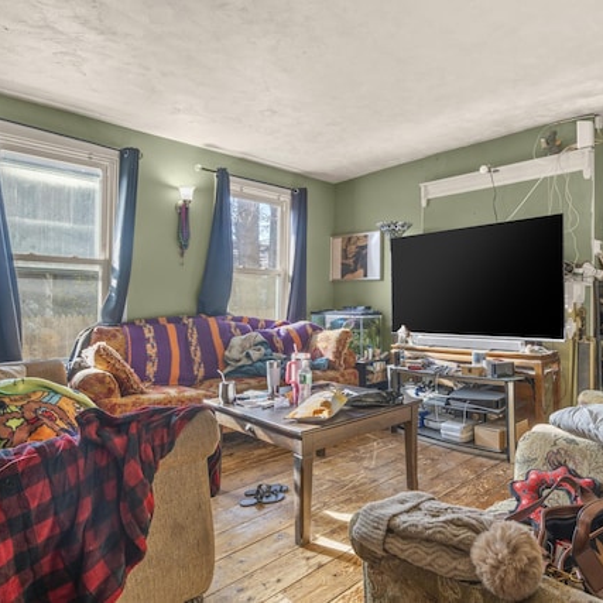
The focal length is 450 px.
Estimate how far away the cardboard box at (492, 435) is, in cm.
311.3
